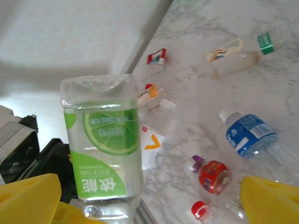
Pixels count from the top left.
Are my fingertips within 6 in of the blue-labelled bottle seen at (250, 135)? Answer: No
